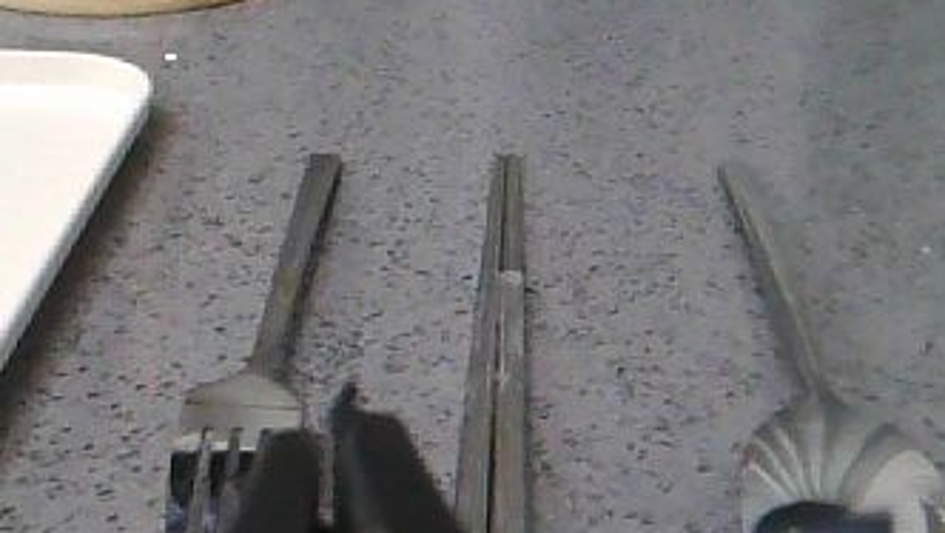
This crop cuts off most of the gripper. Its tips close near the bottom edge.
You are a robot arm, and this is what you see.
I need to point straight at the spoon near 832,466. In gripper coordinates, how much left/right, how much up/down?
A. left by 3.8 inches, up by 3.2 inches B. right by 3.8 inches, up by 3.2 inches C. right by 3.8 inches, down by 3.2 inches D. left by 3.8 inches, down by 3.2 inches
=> C. right by 3.8 inches, down by 3.2 inches
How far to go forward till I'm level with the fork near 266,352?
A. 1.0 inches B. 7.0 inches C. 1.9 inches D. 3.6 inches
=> B. 7.0 inches
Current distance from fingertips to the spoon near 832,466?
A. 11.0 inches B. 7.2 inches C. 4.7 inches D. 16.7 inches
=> B. 7.2 inches
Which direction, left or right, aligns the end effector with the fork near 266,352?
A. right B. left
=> B. left
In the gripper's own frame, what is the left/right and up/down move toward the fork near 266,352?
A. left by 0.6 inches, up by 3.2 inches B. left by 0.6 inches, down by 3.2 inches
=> B. left by 0.6 inches, down by 3.2 inches
